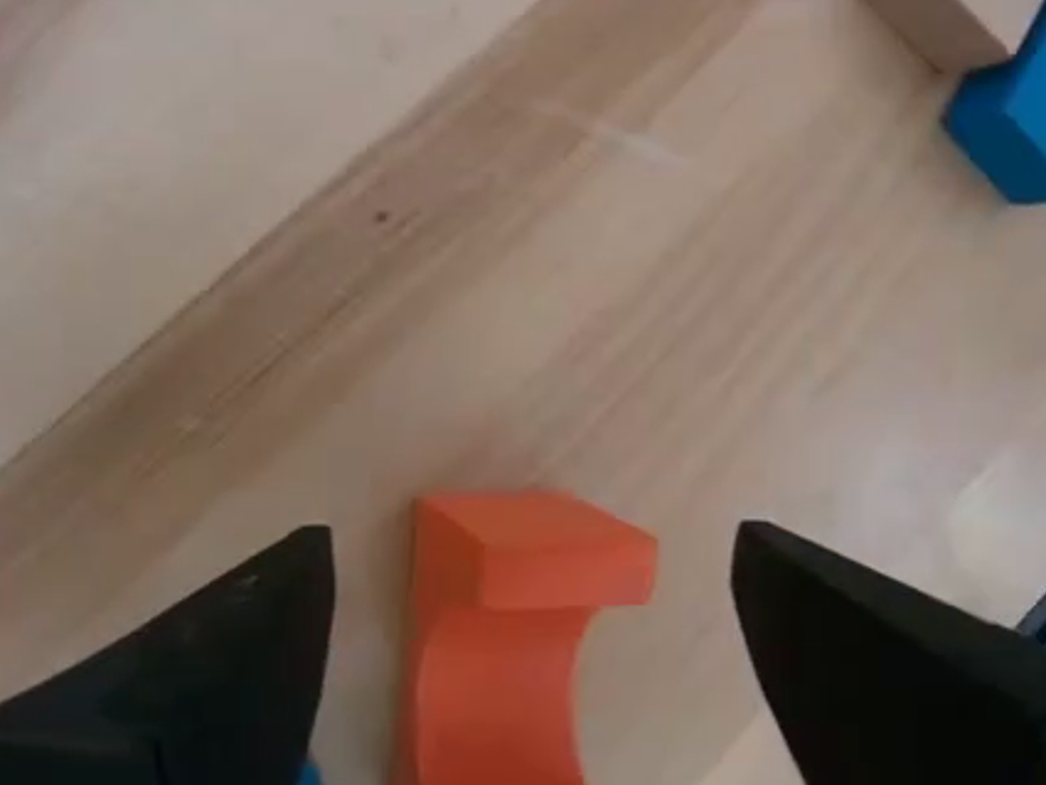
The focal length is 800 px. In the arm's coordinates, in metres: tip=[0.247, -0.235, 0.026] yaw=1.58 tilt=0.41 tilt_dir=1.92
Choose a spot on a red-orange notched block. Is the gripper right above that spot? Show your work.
Red-orange notched block: at (508, 675)
Spot straight below the gripper: (498, 544)
Error right in the picture ≈ 0.006 m
Error up in the picture ≈ -0.027 m
Picture right, in the arm's axes = (cos(yaw), sin(yaw)) = (cos(1.58), sin(1.58)) = (-0.009, 1.000)
Picture up, in the arm's axes = (-sin(yaw), cos(yaw)) = (-1.000, -0.009)
Move = error right × picture right + error up × picture up = 0.006 × (-0.009, 1.000) + (-0.027) × (-1.000, -0.009) = (0.027, 0.006) m
Goal = tip + move = (0.247, -0.235) + (0.027, 0.006) = (0.274, -0.229) m
Distance to move = √(0.027² + 0.006²) = 0.028 m
Lined up (within 0.02 m)? 0.028 ≥ 0.02, so no
